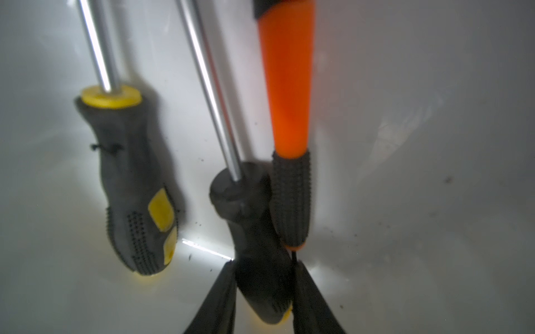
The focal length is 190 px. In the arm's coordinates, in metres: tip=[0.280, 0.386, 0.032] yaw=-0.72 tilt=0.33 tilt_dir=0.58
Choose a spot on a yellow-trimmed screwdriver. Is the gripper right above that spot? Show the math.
Yellow-trimmed screwdriver: at (131, 185)
Spot straight below the gripper: (264, 271)
Error right in the picture: about -0.054 m
Error up in the picture: about 0.045 m
Picture right, in the arm's axes = (cos(yaw), sin(yaw)) = (cos(-0.72), sin(-0.72)) = (0.752, -0.659)
Picture up, in the arm's axes = (-sin(yaw), cos(yaw)) = (0.659, 0.752)
Move = error right * picture right + error up * picture up = -0.054 * (0.752, -0.659) + 0.045 * (0.659, 0.752) = (-0.011, 0.069) m
Goal = tip + move = (0.280, 0.386) + (-0.011, 0.069) = (0.269, 0.455) m
Length of the move = sqrt((-0.011)^2 + 0.069^2) = 0.070 m
Lined up (within 0.02 m)? 0.070 >= 0.02, so no
